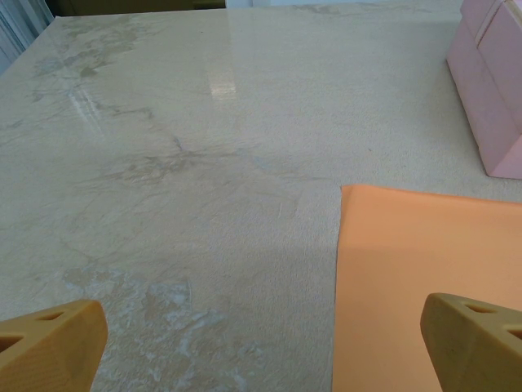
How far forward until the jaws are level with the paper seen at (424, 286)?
5.3 centimetres

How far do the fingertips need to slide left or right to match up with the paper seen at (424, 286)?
Right by 8.2 centimetres

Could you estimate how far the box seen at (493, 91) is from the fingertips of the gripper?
20.8 centimetres

